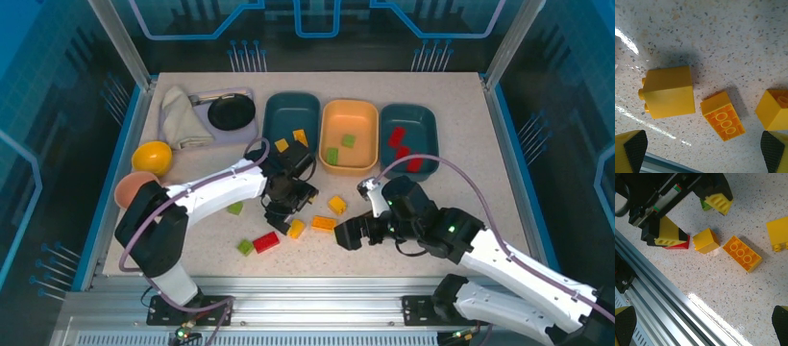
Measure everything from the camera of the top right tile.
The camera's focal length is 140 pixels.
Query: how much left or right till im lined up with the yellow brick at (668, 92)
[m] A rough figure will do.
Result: left 0.03 meters
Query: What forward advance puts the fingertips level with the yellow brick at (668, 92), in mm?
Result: 25 millimeters
